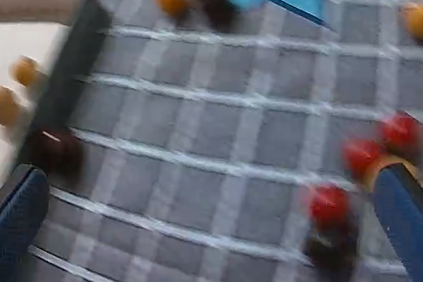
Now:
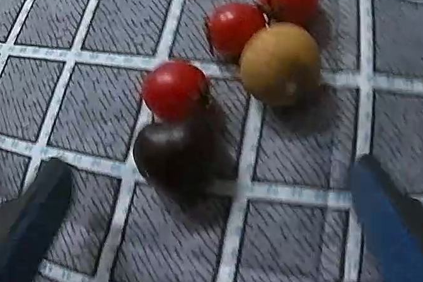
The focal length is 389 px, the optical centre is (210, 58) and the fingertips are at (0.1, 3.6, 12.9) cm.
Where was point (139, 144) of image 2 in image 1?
[310, 244]
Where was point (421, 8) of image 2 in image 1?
out of view
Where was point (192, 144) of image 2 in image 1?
[344, 243]
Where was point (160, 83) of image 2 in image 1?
[320, 204]
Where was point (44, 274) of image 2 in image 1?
out of view
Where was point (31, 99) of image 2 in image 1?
[208, 202]
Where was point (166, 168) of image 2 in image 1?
[324, 257]
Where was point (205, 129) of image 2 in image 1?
[347, 231]
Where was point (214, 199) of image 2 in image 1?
[344, 268]
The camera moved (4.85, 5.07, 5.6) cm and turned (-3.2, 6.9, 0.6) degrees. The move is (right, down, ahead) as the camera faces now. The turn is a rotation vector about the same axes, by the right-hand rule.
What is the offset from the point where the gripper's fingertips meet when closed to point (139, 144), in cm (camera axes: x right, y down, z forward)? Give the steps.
Match in image 1: (310, 244)
Lens distortion: too large to triangulate
Depth by eye ≈ 11.4 cm
Right of the camera = (x − centre x) × depth / focal length = (139 − 210) × 11.4 / 389 = -2.1 cm
Down from the camera = (y − centre y) × depth / focal length = (144 − 58) × 11.4 / 389 = 2.5 cm
Offset = (right, down, depth) − fingertips = (-2.1, 2.5, 11.4) − (0.1, 3.6, 12.9) = (-2.2, -1.1, -1.5) cm
Between the fingers? maybe
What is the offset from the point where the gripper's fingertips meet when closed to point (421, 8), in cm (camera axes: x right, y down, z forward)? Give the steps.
Match in image 1: out of view, so can't triangulate
Depth by eye ≈ 14.3 cm
Right of the camera ≈ 8.8 cm
Down from the camera ≈ -2.1 cm
Offset = (right, down, depth) − fingertips = (8.8, -2.1, 14.3) − (0.1, 3.6, 12.9) = (8.7, -5.7, 1.4) cm
Between the fingers? no
